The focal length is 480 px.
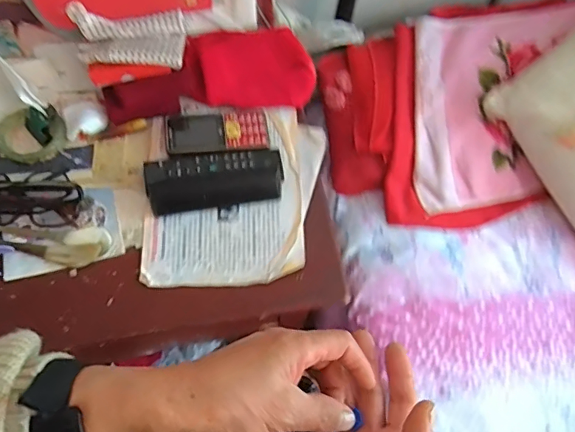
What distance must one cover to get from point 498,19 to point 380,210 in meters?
0.39

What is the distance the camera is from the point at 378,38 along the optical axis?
828 millimetres

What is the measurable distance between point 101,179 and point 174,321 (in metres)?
0.19

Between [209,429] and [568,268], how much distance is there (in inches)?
29.40

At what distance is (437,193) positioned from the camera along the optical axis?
80.0 cm

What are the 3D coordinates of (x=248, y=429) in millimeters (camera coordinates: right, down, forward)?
(-23, 127, 284)

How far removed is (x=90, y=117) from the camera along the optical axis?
1.846ft

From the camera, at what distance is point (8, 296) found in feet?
1.65

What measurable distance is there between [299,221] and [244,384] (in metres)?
0.29

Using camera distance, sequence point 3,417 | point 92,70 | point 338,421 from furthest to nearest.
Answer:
point 92,70
point 338,421
point 3,417

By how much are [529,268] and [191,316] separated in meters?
0.60

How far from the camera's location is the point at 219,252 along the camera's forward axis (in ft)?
1.76

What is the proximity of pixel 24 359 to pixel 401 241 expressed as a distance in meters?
0.61

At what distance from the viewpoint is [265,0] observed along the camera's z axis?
0.61 meters

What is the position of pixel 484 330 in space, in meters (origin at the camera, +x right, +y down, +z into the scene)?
(0.311, 0.180, 0.753)

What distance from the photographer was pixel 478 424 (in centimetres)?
69.6

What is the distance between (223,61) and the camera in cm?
58.8

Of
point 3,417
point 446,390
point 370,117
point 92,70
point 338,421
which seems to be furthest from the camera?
point 370,117

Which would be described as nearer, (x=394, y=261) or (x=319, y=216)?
(x=319, y=216)

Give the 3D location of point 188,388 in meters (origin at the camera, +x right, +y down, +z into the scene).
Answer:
(-0.059, 0.102, 0.284)

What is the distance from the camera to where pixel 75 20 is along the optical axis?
0.52 metres

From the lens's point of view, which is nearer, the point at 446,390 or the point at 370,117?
the point at 446,390

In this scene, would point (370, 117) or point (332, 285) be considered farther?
point (370, 117)
